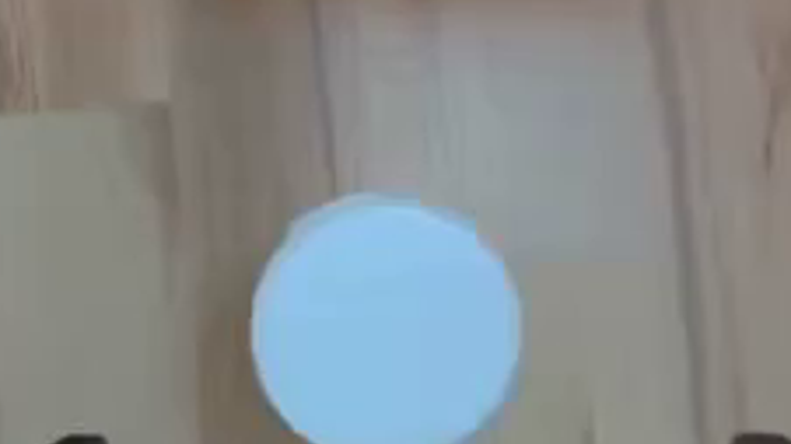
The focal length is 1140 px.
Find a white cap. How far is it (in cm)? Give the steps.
Position in the image: (390, 295)
Opposite edges: (253, 330), (519, 330)
Apparent size = 519 - 253 = 266 px
Real size ≈ 4.4 cm
Depth = focal length * real size / apparent size = 1140 * 4.4 / 266 = 18.9 cm
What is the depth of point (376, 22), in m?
0.26
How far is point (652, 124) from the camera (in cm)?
26.2
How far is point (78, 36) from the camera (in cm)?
25.3
